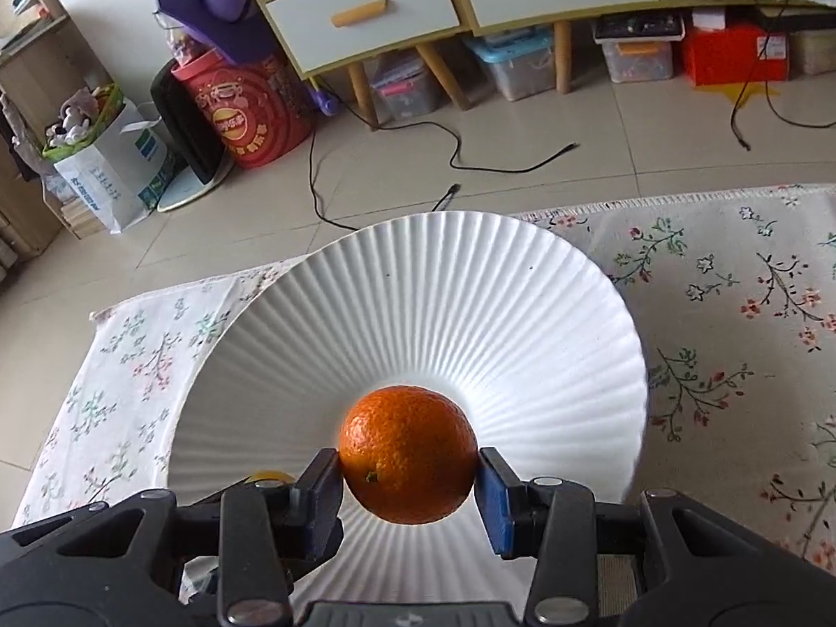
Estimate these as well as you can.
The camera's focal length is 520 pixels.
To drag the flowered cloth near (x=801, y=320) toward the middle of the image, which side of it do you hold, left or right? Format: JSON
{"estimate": "left"}
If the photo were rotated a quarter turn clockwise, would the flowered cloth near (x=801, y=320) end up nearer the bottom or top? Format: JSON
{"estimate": "bottom"}
